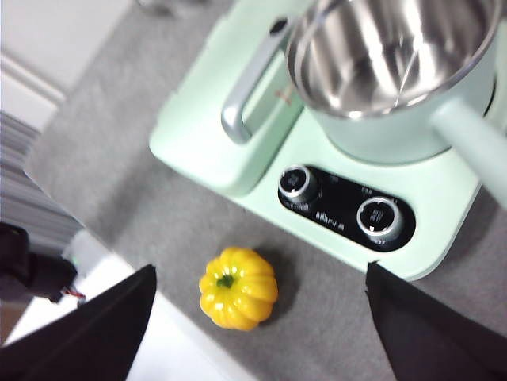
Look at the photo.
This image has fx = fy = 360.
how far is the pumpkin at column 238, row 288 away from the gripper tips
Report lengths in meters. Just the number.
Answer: 0.237
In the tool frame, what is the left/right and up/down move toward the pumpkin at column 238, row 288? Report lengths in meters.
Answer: left: 0.021, down: 0.145
